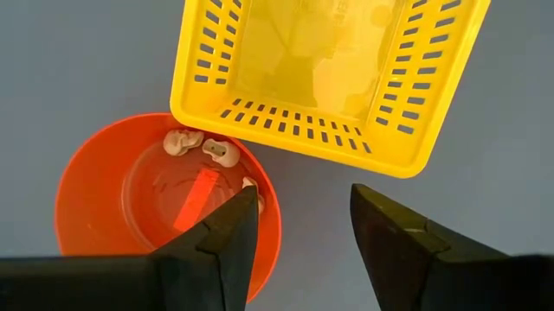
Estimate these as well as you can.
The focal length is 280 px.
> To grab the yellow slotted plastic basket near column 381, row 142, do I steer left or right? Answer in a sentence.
Relative to the end effector, the yellow slotted plastic basket near column 381, row 142 falls on the right.
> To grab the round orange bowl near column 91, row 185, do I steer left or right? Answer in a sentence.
Relative to the end effector, the round orange bowl near column 91, row 185 falls on the left.
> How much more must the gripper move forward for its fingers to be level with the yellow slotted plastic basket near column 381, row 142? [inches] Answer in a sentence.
Along where the gripper points, the separation between its tips and the yellow slotted plastic basket near column 381, row 142 is 1.7 in.
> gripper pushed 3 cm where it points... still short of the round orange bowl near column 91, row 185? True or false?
True
